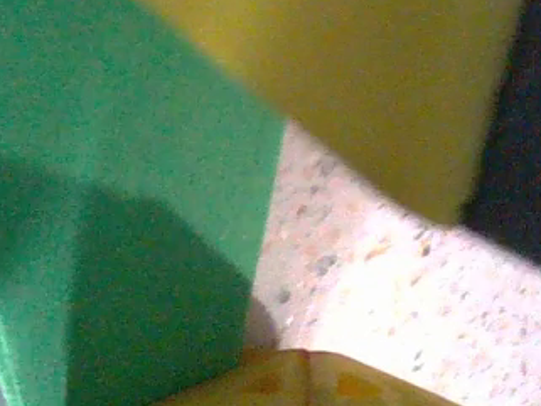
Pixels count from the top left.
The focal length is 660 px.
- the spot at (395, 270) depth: 11.1 centimeters
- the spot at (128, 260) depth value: 7.0 centimeters
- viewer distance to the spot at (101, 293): 6.8 centimeters
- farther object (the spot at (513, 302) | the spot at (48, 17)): the spot at (513, 302)
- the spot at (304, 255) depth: 9.3 centimeters
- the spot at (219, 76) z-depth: 7.0 centimeters
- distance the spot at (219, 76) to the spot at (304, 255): 3.2 centimeters
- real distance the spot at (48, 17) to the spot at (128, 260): 2.7 centimeters
